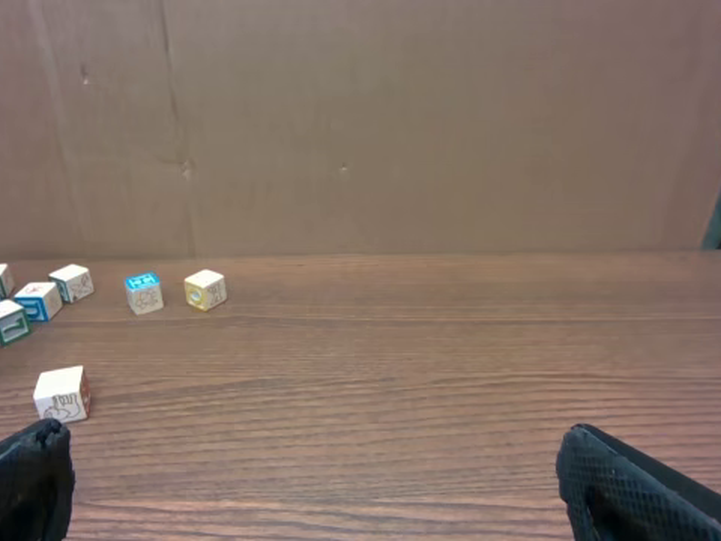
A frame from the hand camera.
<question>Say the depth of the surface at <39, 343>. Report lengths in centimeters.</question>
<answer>About 43.9 centimeters.</answer>
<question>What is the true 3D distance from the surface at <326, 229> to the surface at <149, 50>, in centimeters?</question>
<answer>About 28.9 centimeters.</answer>
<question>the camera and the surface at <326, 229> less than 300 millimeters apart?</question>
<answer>Nope.</answer>
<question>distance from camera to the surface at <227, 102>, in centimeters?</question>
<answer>About 55.2 centimeters.</answer>
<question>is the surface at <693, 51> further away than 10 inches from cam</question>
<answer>Yep.</answer>
